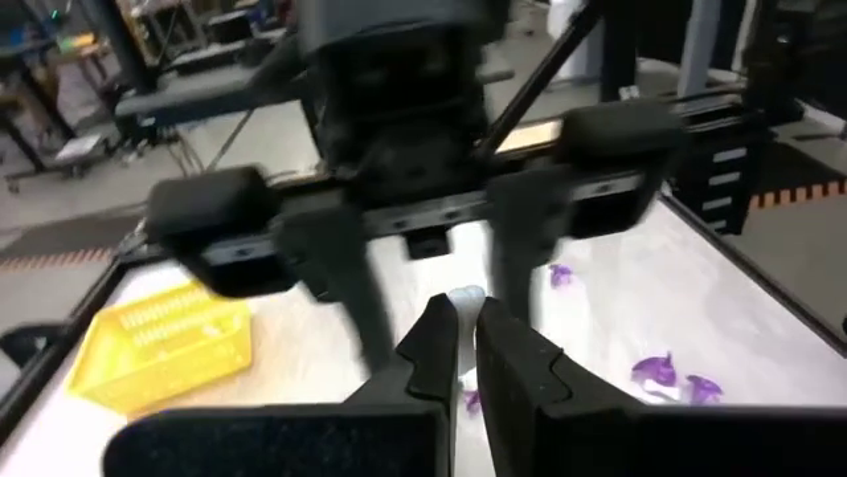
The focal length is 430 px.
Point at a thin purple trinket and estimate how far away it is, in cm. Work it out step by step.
Pixel: (654, 369)
Edges: (633, 378), (674, 368)
Span in pixels = √((674 − 633)² + (378 − 368)²) = 42 px
Actual span ≈ 3.4 cm
Distance = focal length × actual span / span in pixels = 430 × 3.4 / 42 = 34.8 cm
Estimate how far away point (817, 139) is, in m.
2.072
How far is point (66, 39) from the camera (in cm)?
350.3
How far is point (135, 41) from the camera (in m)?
0.830
